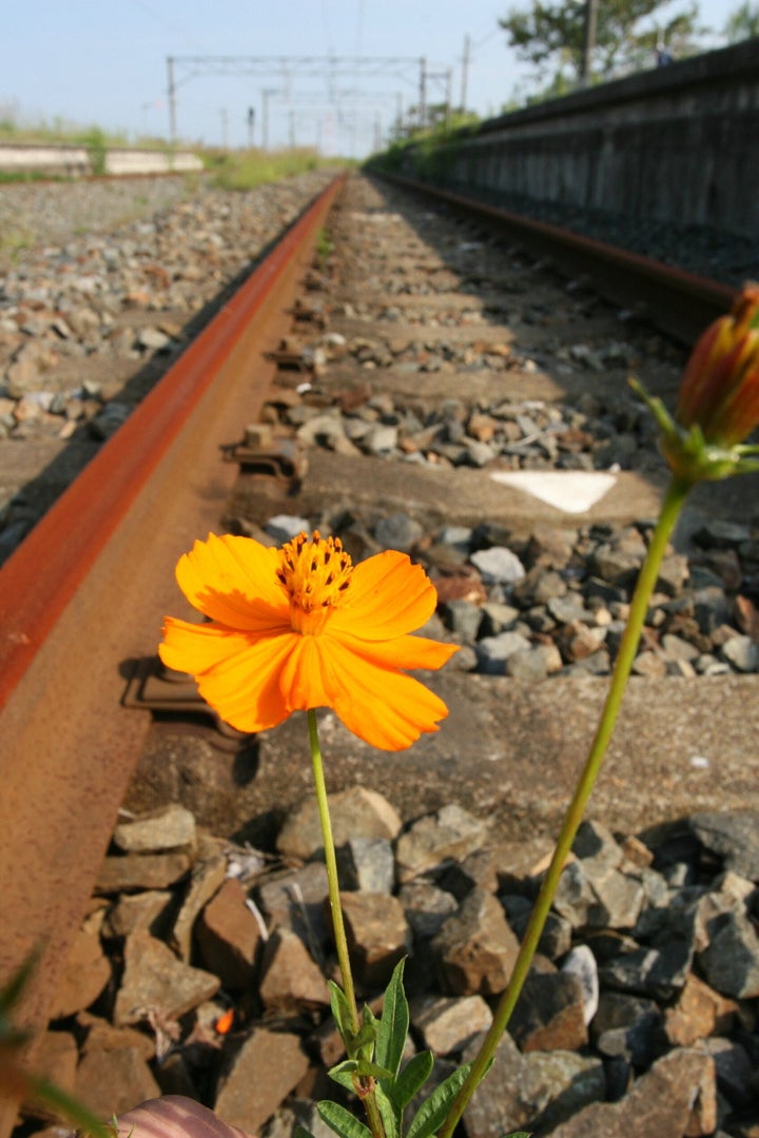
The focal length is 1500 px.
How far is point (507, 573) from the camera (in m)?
0.82
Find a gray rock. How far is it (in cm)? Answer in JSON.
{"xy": [345, 822], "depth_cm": 57.6}
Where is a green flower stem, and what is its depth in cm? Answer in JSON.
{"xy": [331, 869], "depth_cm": 32.0}
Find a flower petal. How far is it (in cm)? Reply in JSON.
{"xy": [375, 698], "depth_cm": 31.3}
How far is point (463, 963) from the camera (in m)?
0.49
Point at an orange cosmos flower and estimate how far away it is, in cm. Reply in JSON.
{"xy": [307, 636], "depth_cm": 32.8}
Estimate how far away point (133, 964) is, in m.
0.50
